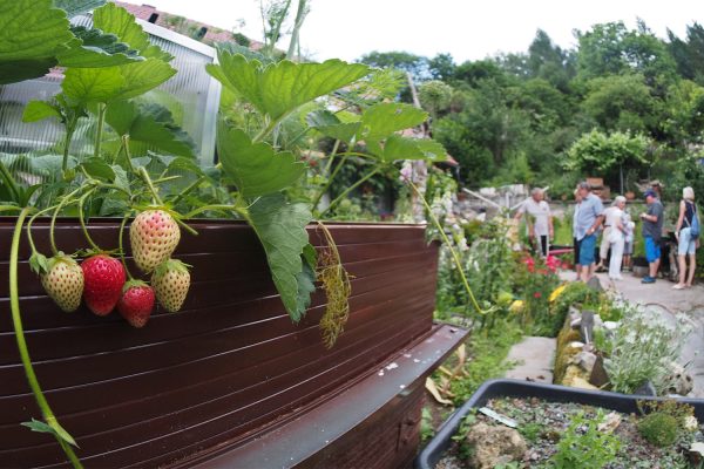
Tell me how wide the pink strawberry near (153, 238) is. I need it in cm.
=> 2.7 centimeters.
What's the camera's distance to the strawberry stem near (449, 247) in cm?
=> 61.5 centimeters.
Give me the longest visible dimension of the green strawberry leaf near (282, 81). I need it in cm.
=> 9.0 centimeters.
